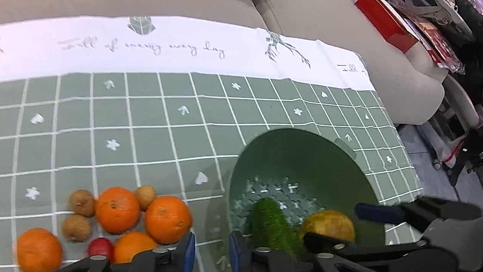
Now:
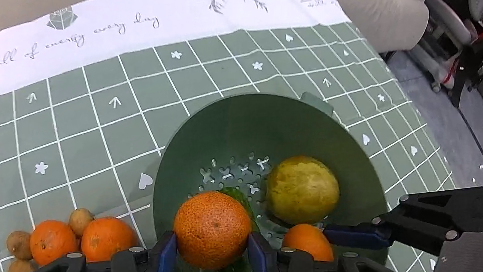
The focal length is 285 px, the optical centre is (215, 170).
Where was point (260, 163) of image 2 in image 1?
[290, 187]
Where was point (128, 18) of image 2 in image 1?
[199, 43]
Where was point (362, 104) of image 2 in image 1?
[373, 161]
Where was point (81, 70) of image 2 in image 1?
[156, 75]
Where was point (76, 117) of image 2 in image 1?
[148, 112]
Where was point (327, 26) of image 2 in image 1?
[355, 91]
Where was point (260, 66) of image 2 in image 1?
[299, 113]
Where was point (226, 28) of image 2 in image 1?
[277, 74]
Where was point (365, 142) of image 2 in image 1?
hidden
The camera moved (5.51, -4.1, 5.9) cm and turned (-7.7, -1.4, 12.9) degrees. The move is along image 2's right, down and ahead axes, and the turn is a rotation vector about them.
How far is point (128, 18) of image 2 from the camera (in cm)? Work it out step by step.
In image 1: (199, 43)
Lens distortion: too large to triangulate
Estimated depth ≈ 35.0 cm
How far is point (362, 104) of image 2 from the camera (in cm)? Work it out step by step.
In image 1: (373, 161)
Lens distortion: too large to triangulate
Estimated depth ≈ 36.8 cm
